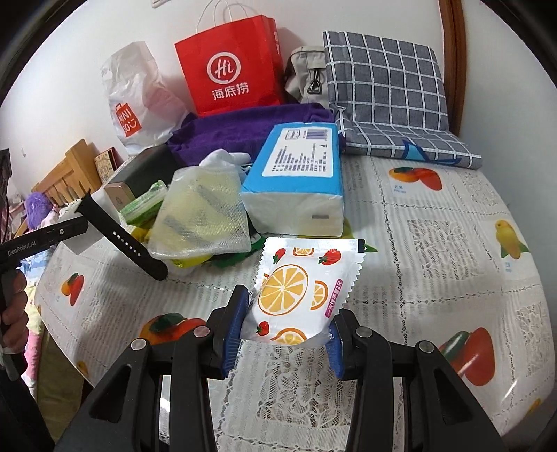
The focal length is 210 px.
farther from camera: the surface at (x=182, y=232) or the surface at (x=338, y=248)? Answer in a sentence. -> Between the surface at (x=182, y=232) and the surface at (x=338, y=248), the one lying at greater depth is the surface at (x=182, y=232).
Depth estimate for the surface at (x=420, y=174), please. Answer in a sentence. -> Measured from the camera, the surface at (x=420, y=174) is 25.1 centimetres away.
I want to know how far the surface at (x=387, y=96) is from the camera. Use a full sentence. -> The camera's distance to the surface at (x=387, y=96) comes out to 32.1 centimetres.
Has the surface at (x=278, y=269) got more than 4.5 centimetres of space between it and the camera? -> Yep.
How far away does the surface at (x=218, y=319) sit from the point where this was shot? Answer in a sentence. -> Measured from the camera, the surface at (x=218, y=319) is 8.3 centimetres away.
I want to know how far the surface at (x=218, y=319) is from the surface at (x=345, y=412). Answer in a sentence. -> A straight line from the surface at (x=218, y=319) to the surface at (x=345, y=412) would be 11.0 centimetres long.
